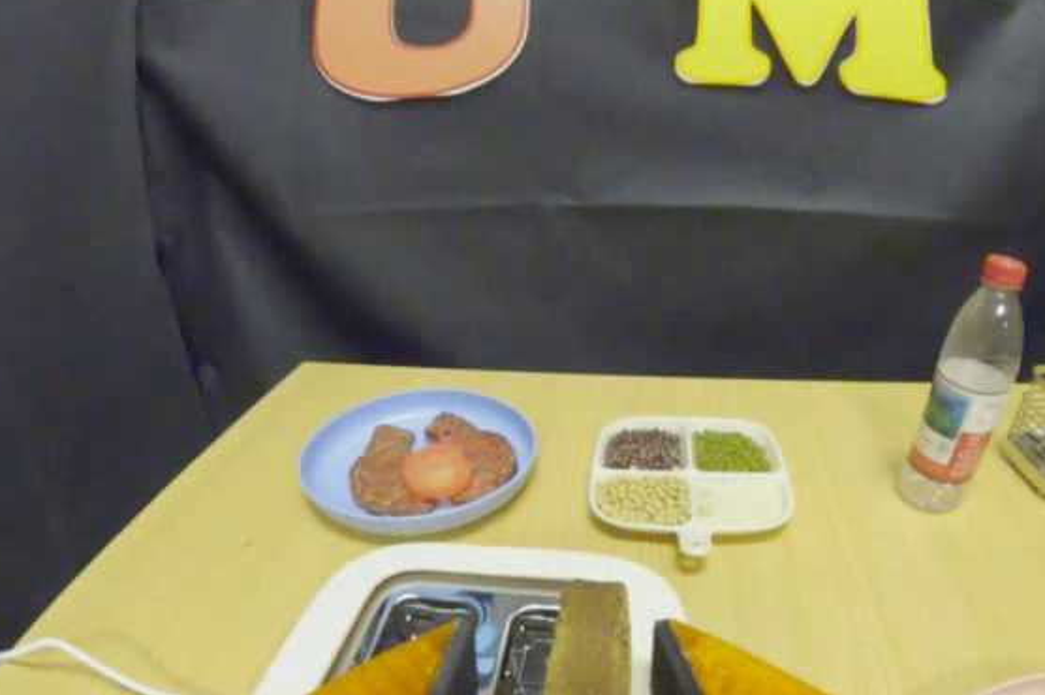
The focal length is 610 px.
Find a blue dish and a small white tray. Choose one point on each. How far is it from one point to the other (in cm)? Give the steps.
Blue dish: pixel (408, 410), depth ≈ 57.0 cm
Small white tray: pixel (743, 504), depth ≈ 44.8 cm
Gap in the image plane ≈ 30.3 cm
Depth gap = 57.0 − 44.8 = 12.2 cm
Distance = √(gap in the image plane² + depth gap²) = √(30.3² + 12.2²) = 32.7 cm
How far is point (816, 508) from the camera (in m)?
0.462
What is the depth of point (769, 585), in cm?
37.8
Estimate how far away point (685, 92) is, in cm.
64.6
